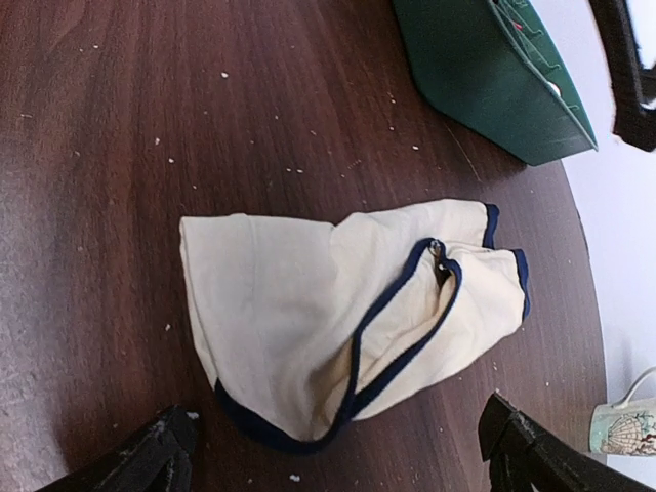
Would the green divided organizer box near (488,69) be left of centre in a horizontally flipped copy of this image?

yes

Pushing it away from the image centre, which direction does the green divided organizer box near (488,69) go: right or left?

right

